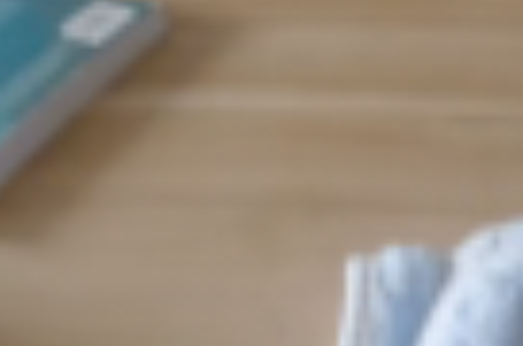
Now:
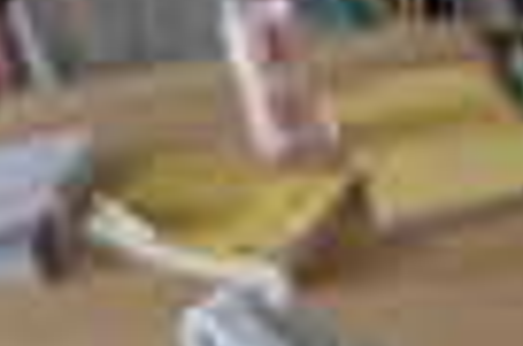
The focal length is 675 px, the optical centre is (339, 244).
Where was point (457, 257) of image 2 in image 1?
out of view
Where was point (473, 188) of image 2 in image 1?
out of view
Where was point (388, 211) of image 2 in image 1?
out of view
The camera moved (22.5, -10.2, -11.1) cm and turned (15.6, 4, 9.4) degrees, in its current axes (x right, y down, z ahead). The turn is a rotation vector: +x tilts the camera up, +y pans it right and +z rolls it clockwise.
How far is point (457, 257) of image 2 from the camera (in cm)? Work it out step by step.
Same point in image 1: out of view, so can't triangulate
Estimated depth ≈ 50.9 cm
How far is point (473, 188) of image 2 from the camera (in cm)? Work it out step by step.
Same point in image 1: out of view, so can't triangulate
Estimated depth ≈ 54.9 cm
